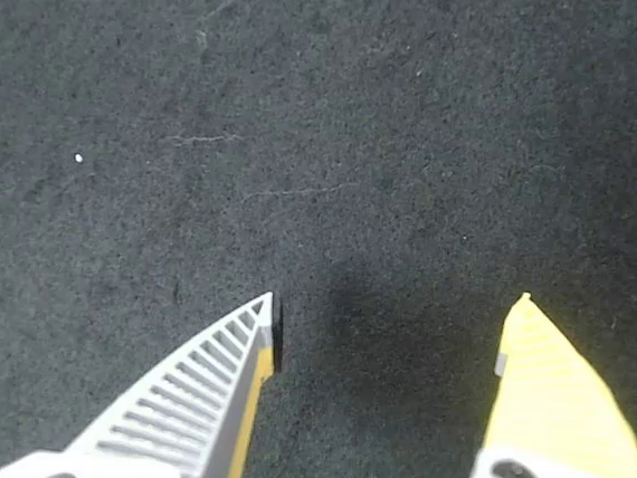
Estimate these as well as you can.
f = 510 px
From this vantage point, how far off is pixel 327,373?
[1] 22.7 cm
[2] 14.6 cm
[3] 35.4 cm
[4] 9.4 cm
2
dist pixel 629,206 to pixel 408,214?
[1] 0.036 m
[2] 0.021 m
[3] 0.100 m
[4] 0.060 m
4
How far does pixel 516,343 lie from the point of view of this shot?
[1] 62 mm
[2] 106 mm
2
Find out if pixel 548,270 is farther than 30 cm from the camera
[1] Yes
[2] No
2
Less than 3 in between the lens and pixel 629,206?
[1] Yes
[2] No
2
